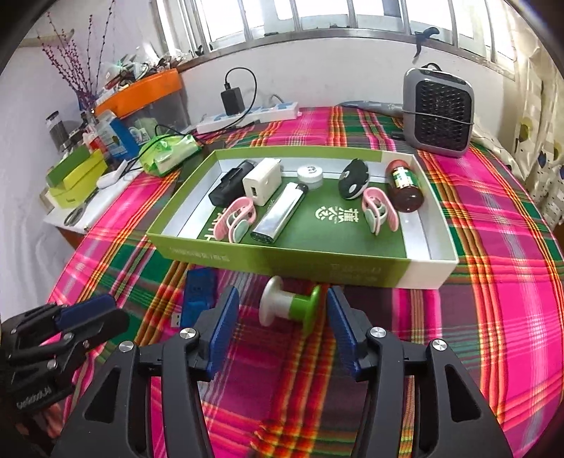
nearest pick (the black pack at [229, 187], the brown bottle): brown bottle
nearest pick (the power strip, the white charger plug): white charger plug
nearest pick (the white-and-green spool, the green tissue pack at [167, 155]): white-and-green spool
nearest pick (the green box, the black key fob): green box
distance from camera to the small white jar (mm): 210
